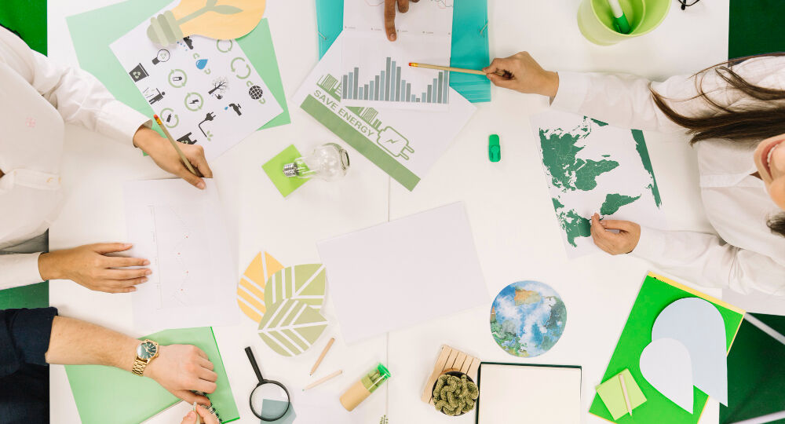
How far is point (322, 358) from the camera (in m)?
1.089
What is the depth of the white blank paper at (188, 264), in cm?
108.3
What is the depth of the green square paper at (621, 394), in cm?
111.8
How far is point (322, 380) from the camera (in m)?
1.091
